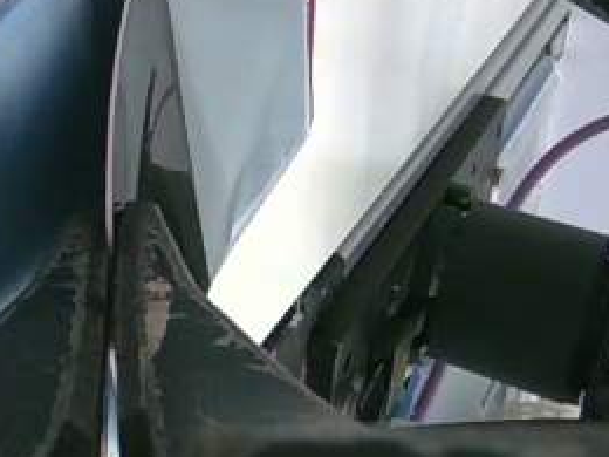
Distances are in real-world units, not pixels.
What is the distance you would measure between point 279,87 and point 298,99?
0.042 ft

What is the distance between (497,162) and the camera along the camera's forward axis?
1.687ft

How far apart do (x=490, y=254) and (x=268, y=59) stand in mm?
190

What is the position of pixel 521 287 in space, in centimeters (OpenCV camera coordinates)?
(7.2, 1.9, 36.9)

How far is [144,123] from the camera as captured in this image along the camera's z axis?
0.161m

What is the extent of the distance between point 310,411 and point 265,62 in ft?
0.428

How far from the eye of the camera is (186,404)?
79mm

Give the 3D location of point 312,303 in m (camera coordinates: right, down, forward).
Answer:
(0.001, 0.022, 0.308)

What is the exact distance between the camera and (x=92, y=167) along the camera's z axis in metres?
0.158

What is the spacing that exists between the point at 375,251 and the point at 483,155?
119mm

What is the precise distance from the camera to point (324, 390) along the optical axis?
1.049ft

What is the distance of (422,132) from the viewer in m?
0.383

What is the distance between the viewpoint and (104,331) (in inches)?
3.83

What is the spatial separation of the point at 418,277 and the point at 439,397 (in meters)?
0.080

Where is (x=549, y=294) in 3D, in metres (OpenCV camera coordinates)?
(0.080, 0.021, 0.367)

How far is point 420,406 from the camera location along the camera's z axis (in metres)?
0.426

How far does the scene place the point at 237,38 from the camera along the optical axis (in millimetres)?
186
